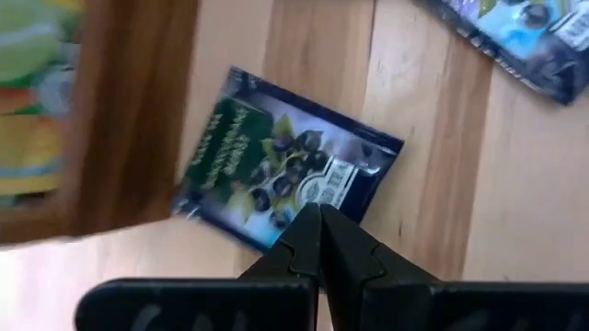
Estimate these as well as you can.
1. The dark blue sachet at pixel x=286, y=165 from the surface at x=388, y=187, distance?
As the crow flies, the dark blue sachet at pixel x=286, y=165 to the surface at x=388, y=187 is 0.041 m.
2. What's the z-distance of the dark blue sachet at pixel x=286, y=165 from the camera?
The camera is separated from the dark blue sachet at pixel x=286, y=165 by 0.120 m.
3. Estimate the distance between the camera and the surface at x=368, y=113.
The camera's distance to the surface at x=368, y=113 comes out to 0.117 m.
